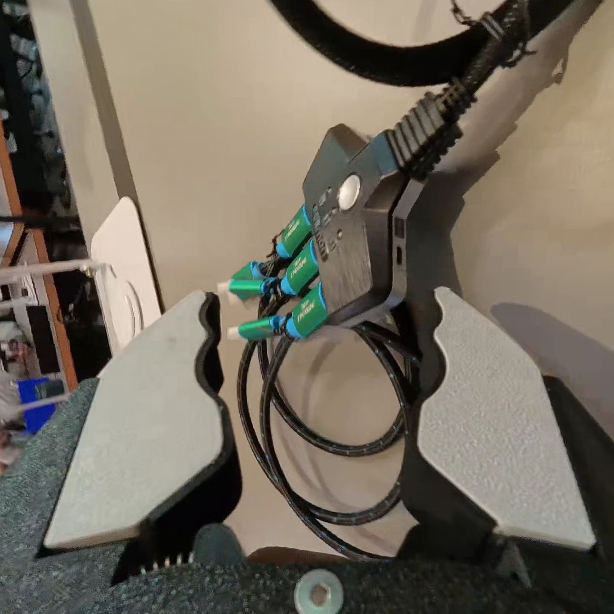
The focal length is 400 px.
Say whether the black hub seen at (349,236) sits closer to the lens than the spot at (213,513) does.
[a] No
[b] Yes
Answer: [a] No
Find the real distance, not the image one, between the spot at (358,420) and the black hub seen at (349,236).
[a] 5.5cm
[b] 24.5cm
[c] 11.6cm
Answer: [c] 11.6cm
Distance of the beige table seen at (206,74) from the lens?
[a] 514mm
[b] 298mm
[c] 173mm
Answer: [b] 298mm
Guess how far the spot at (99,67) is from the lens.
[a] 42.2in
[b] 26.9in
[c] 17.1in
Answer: [c] 17.1in
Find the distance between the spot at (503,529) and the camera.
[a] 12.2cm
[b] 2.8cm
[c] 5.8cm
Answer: [c] 5.8cm
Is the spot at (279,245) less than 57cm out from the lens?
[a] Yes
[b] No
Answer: [a] Yes
